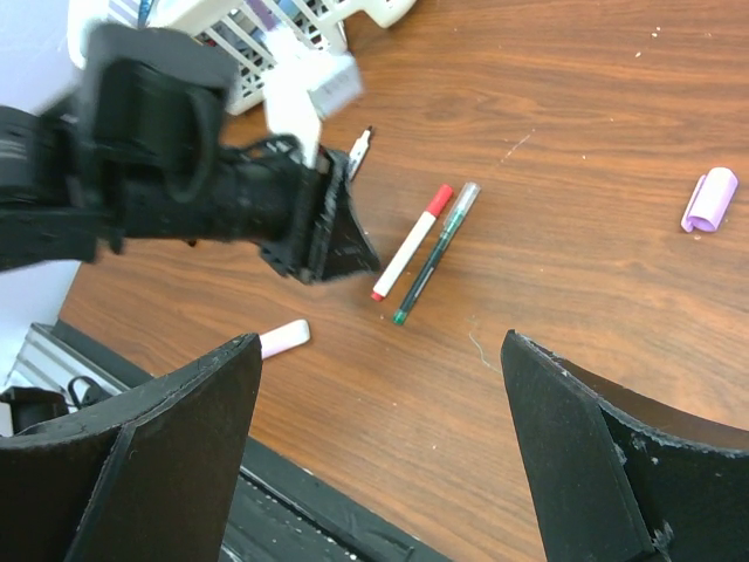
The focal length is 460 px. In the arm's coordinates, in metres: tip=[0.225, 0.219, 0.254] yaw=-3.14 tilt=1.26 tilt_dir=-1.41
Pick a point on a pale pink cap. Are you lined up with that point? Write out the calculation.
Pale pink cap: at (709, 199)
Spot straight below the gripper: (525, 406)
Gap right in the picture ≈ 0.142 m
Gap up in the picture ≈ 0.128 m
Picture right, in the arm's axes = (cos(yaw), sin(yaw)) = (cos(-3.14), sin(-3.14)) = (-1.000, -0.002)
Picture up, in the arm's axes = (-sin(yaw), cos(yaw)) = (0.002, -1.000)
Move = gap right × picture right + gap up × picture up = 0.142 × (-1.000, -0.002) + 0.128 × (0.002, -1.000) = (-0.142, -0.128) m
Target = tip + move = (0.225, 0.219) + (-0.142, -0.128) = (0.083, 0.091) m
Distance to move = √((-0.142)² + (-0.128)²) = 0.191 m
Lined up (within 0.02 m)? 0.191 ≥ 0.02, so no
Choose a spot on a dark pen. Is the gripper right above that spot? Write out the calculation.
Dark pen: at (435, 252)
Spot straight below the gripper: (525, 406)
Gap right in the picture ≈ -0.061 m
Gap up in the picture ≈ 0.134 m
Picture right, in the arm's axes = (cos(yaw), sin(yaw)) = (cos(-3.14), sin(-3.14)) = (-1.000, -0.002)
Picture up, in the arm's axes = (-sin(yaw), cos(yaw)) = (0.002, -1.000)
Move = gap right × picture right + gap up × picture up = -0.061 × (-1.000, -0.002) + 0.134 × (0.002, -1.000) = (0.061, -0.134) m
Target = tip + move = (0.225, 0.219) + (0.061, -0.134) = (0.286, 0.085) m
Distance to move = √(0.061² + (-0.134)²) = 0.147 m
Lined up (within 0.02 m)? 0.147 ≥ 0.02, so no
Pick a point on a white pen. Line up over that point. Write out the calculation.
White pen: at (412, 239)
Spot straight below the gripper: (525, 406)
Gap right in the picture ≈ -0.083 m
Gap up in the picture ≈ 0.151 m
Picture right, in the arm's axes = (cos(yaw), sin(yaw)) = (cos(-3.14), sin(-3.14)) = (-1.000, -0.002)
Picture up, in the arm's axes = (-sin(yaw), cos(yaw)) = (0.002, -1.000)
Move = gap right × picture right + gap up × picture up = -0.083 × (-1.000, -0.002) + 0.151 × (0.002, -1.000) = (0.083, -0.151) m
Target = tip + move = (0.225, 0.219) + (0.083, -0.151) = (0.308, 0.068) m
Distance to move = √(0.083² + (-0.151)²) = 0.172 m
Lined up before moving (within 0.02 m)? 0.172 ≥ 0.02, so no
